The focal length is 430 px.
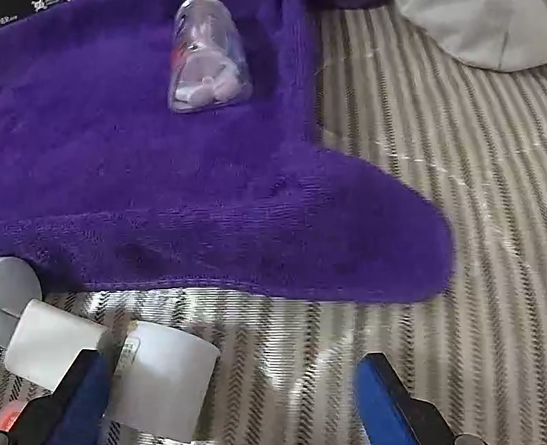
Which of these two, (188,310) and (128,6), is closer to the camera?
(188,310)

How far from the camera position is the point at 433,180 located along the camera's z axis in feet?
0.547

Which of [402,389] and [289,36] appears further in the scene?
[289,36]

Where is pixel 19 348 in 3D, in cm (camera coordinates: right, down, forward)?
(-8.0, 3.9, 11.3)

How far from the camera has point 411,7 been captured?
210mm

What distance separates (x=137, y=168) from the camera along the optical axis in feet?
0.609

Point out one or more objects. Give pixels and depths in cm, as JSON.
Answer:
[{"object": "white roll", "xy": [164, 387], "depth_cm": 10.9}]

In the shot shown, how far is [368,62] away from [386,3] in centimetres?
7.4

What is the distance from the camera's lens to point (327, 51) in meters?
0.228

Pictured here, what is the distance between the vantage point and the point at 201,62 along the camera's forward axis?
0.179m

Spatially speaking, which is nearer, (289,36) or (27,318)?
(27,318)

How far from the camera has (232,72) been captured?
18.5 cm

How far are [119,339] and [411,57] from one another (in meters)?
0.203

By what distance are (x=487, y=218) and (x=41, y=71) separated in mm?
292

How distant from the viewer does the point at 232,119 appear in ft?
0.635

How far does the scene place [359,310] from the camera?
0.139m

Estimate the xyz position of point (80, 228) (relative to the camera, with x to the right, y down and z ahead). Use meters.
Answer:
(-0.062, 0.001, 0.127)

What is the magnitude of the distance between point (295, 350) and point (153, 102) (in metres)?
0.149
